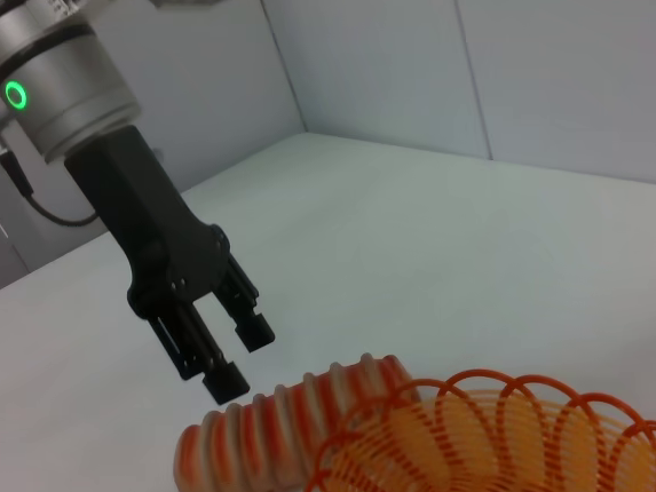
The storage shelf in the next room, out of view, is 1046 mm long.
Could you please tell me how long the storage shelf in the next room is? 1046 mm
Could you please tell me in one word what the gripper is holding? Nothing
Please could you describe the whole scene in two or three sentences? A robot arm with a black two-fingered gripper and a glowing green ring reaches in from the upper left over a white surface. Below it lies a ribbed object with red and pale stripes, and an orange basket with a looped rim is in the foreground. Plain pale grey panels stand in the background.
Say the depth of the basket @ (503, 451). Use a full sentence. The basket @ (503, 451) sits 354 mm from the camera.
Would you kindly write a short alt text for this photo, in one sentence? A black robot gripper hovers over a white surface near a ribbed, striped object and an orange basket.
